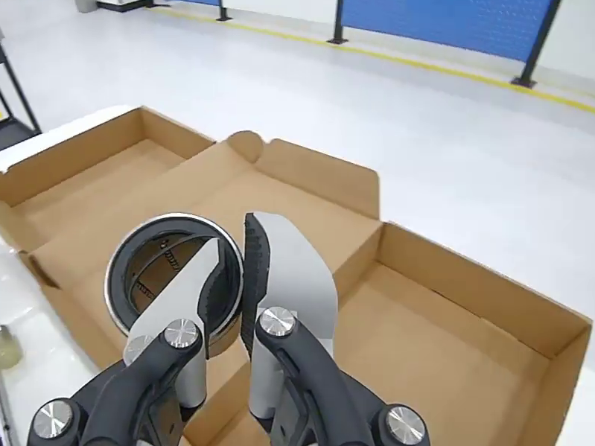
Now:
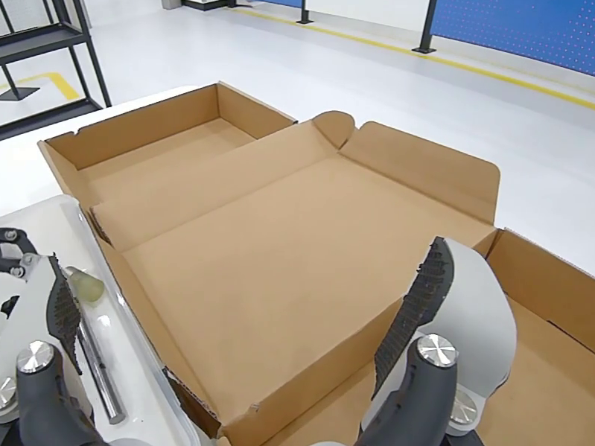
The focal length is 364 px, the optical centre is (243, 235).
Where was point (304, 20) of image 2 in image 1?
[222, 17]
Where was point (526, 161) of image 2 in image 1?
[437, 138]
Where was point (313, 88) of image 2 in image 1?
[240, 86]
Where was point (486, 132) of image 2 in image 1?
[401, 115]
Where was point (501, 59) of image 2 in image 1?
[409, 45]
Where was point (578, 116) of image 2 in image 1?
[479, 92]
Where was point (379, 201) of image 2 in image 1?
[292, 209]
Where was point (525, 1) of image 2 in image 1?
out of view
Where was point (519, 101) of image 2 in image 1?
[427, 83]
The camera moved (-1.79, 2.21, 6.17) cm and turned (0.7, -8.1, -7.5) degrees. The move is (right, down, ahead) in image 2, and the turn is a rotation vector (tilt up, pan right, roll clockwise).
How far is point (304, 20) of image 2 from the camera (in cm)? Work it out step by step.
In image 1: (222, 17)
Lens distortion: too large to triangulate
Depth ≈ 360.9 cm
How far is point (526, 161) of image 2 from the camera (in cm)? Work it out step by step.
In image 1: (437, 138)
Lens distortion: too large to triangulate
Depth ≈ 166.0 cm
